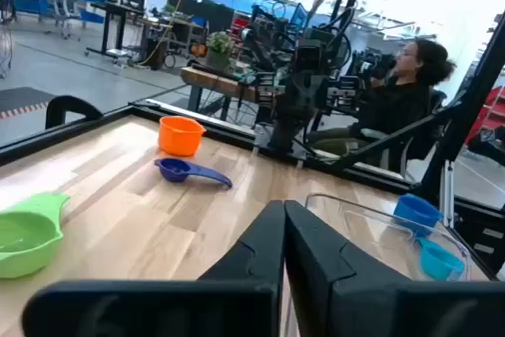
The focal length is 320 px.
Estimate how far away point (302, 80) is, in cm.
57.7
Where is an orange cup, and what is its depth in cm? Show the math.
Location: (182, 131)
Opposite edges: (159, 136), (201, 136)
Apparent size = 201 − 159 = 42 px
Real size ≈ 8.0 cm
Depth = focal length × real size ÷ apparent size = 320 × 8.0 ÷ 42 = 61.0 cm
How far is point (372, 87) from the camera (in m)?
1.984
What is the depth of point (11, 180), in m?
0.407
